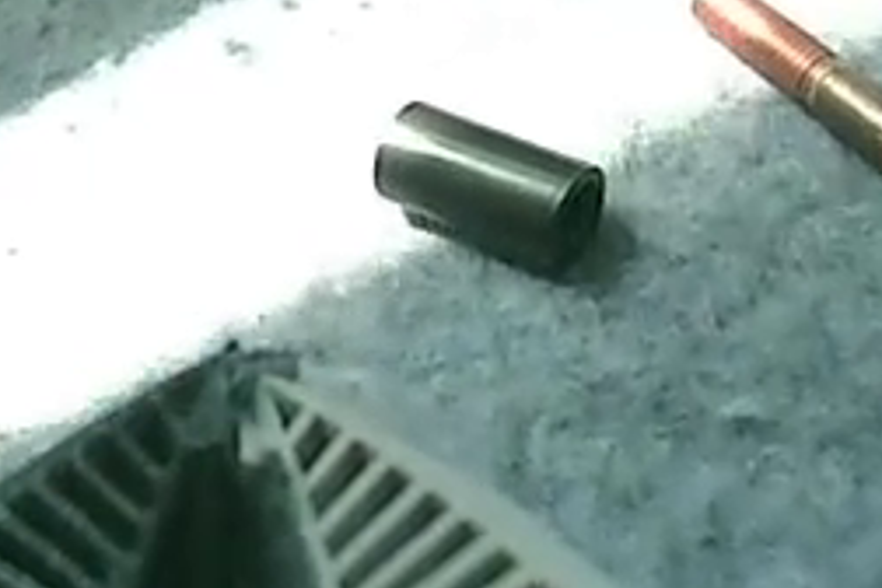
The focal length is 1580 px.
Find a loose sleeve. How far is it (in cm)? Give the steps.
Location: (488, 183)
Opposite edges: (376, 151), (596, 232)
Span in pixels = √((596 - 376)² + (232 - 151)²) = 234 px
Actual span ≈ 3.8 cm
Distance = focal length · actual span / span in pixels = 1580 · 3.8 / 234 = 25.7 cm
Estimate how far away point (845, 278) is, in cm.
23.9
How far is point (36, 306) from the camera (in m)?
0.281
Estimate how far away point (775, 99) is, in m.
0.259
